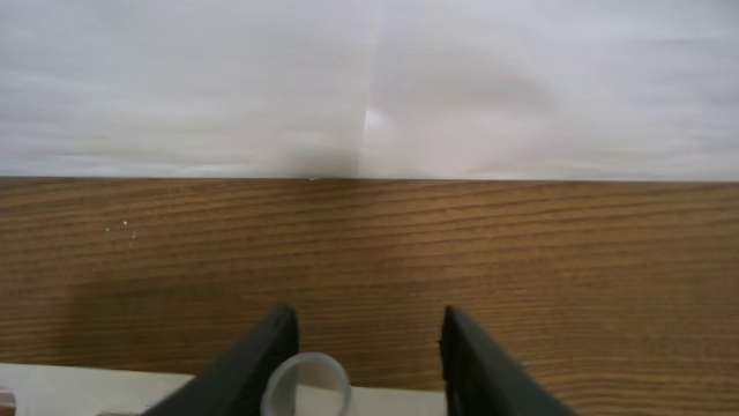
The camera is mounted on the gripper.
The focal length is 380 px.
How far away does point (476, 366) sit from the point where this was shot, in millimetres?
73
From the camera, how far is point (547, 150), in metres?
0.267
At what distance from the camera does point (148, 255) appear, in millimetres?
228
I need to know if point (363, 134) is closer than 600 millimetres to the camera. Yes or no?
yes
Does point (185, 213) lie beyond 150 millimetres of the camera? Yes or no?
yes
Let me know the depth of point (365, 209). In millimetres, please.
260
